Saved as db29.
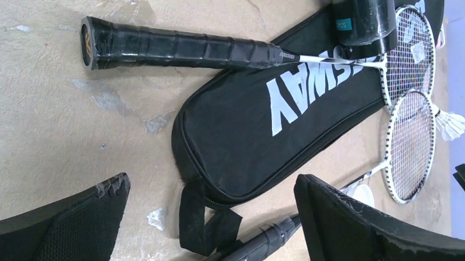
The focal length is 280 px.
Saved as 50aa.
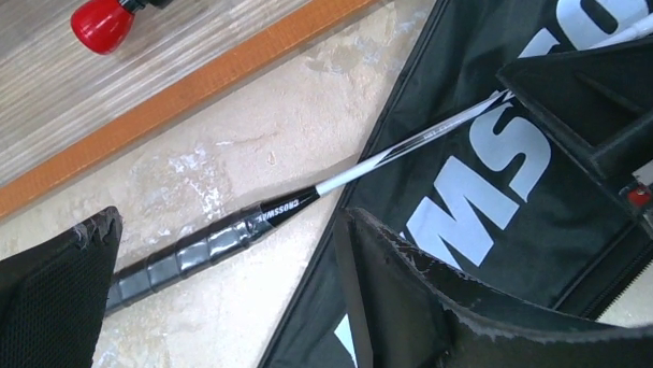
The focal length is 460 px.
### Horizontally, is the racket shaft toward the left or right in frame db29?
left

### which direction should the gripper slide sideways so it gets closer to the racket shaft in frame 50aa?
left

